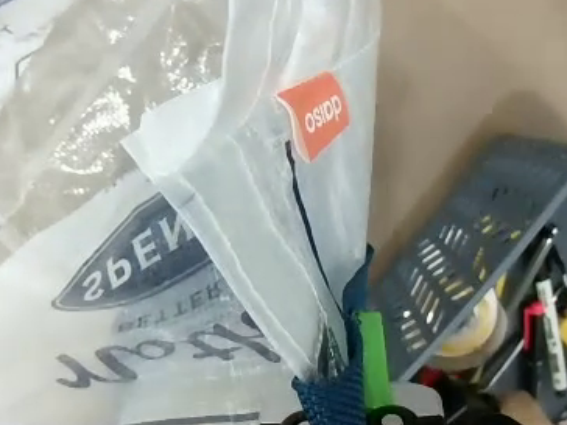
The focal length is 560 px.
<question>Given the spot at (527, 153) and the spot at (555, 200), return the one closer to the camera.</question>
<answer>It looks like the spot at (555, 200) is nearer.</answer>
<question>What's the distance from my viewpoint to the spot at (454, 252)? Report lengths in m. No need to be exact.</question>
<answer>That's 0.29 meters.</answer>
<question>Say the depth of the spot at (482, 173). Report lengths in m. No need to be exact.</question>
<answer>Around 0.34 meters.</answer>
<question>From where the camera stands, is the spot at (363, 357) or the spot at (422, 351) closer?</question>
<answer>Should be the spot at (363, 357).</answer>
